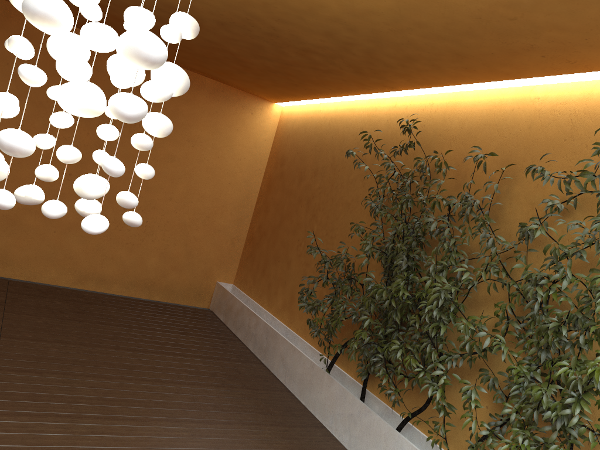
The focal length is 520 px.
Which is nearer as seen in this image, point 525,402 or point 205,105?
point 525,402

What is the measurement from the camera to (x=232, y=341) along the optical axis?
6004 millimetres

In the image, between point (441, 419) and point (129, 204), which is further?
point (441, 419)

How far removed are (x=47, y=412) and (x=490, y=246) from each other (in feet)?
10.0

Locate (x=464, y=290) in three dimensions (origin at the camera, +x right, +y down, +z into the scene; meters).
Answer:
(1.18, 0.47, 3.75)

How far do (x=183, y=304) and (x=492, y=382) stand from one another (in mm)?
4756

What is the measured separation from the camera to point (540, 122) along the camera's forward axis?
3506 millimetres

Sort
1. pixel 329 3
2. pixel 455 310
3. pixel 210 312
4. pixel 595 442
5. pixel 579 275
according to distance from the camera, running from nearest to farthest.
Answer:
pixel 595 442, pixel 579 275, pixel 329 3, pixel 455 310, pixel 210 312

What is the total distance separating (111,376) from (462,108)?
3.55 meters

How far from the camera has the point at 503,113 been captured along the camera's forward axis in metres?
3.80

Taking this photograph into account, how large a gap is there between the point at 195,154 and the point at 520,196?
14.5ft

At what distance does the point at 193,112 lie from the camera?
671cm

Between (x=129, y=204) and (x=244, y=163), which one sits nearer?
(x=129, y=204)

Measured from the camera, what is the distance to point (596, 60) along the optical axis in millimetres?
2937

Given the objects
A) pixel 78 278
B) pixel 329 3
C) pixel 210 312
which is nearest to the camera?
pixel 329 3

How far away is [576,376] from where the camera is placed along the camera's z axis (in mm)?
2916

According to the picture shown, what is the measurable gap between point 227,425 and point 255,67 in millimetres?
3491

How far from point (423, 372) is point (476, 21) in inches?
85.5

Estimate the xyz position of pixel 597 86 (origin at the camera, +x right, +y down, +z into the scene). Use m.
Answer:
(1.84, -0.85, 3.20)

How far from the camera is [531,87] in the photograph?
363 centimetres

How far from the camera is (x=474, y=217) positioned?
11.4 ft

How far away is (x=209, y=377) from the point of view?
4.75 metres

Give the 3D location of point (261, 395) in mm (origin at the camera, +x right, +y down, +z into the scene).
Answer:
(-349, 1529, 4653)
